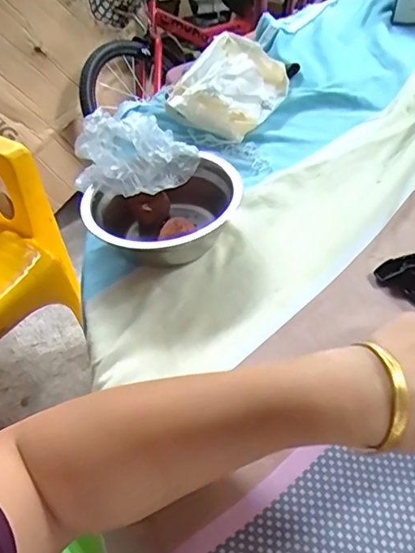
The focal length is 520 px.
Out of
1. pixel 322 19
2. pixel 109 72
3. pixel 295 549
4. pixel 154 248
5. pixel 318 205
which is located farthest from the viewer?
pixel 109 72

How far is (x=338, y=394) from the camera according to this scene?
0.24 meters

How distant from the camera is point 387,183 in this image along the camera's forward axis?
19.11 inches

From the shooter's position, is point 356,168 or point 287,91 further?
point 287,91

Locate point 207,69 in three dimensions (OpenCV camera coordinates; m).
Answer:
(0.000, -0.239, 0.619)

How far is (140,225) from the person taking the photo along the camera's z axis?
510 mm

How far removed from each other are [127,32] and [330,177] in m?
1.86

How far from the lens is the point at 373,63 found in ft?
2.30

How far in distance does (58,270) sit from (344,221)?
778mm

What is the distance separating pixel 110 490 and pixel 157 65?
6.914ft

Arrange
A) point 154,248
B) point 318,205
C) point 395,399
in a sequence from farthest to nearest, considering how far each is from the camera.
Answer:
point 318,205 > point 154,248 > point 395,399

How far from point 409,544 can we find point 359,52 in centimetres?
65.0

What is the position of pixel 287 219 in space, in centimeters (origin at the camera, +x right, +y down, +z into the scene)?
(7.5, -5.3, 49.0)

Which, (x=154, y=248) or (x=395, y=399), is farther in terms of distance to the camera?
(x=154, y=248)

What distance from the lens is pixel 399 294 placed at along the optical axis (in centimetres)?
40.6

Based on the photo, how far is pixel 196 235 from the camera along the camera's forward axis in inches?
16.46

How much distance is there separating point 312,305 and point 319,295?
0.01 metres

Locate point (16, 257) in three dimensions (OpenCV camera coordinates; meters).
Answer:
(-0.435, -0.041, 1.204)

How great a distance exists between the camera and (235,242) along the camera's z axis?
18.51 inches

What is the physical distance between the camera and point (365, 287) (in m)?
0.41

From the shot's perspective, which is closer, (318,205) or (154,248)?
(154,248)

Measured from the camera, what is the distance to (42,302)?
1.09 metres

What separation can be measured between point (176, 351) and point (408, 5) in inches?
26.39
